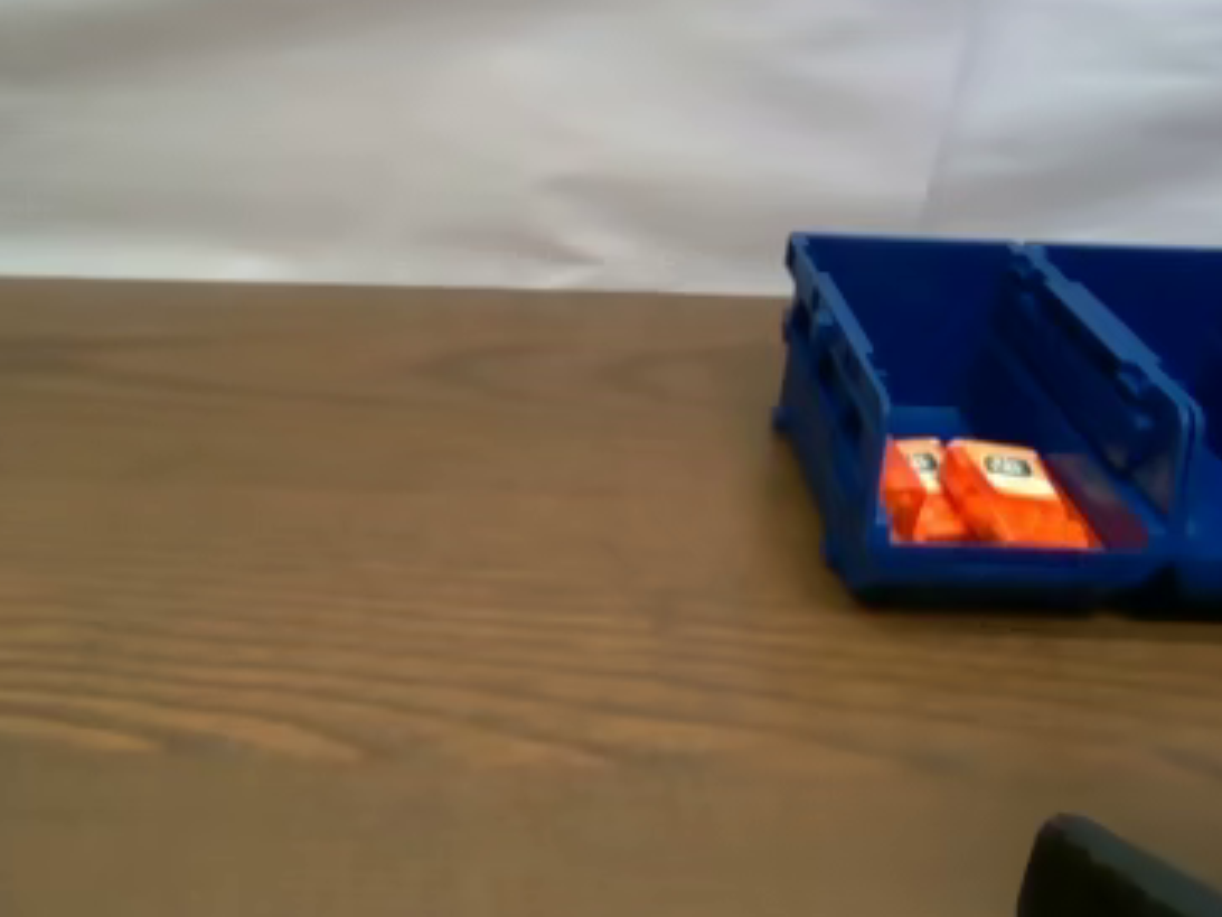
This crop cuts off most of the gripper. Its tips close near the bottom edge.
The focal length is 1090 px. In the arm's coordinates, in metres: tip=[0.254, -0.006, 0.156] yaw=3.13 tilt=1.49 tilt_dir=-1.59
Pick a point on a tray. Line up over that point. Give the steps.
Tray: pixel (1169, 555)
Going straight down, the gripper lands: below the image
Gap right in the image ≈ 0.213 m
Gap up in the image ≈ 0.233 m
Image right, in the arm's axes = (cos(yaw), sin(yaw)) = (cos(3.13), sin(3.13)) = (-1.000, 0.012)
Image up, in the arm's axes = (-sin(yaw), cos(yaw)) = (-0.012, -1.000)
Move = gap right × image right + gap up × image up = 0.213 × (-1.000, 0.012) + 0.233 × (-0.012, -1.000) = (-0.216, -0.230) m
Goal = tip + move = (0.254, -0.006) + (-0.216, -0.230) = (0.038, -0.236) m
Distance to move = √((-0.216)² + (-0.230)²) = 0.316 m
Lined up before the move (within 0.02 m)? 0.316 ≥ 0.02, so no
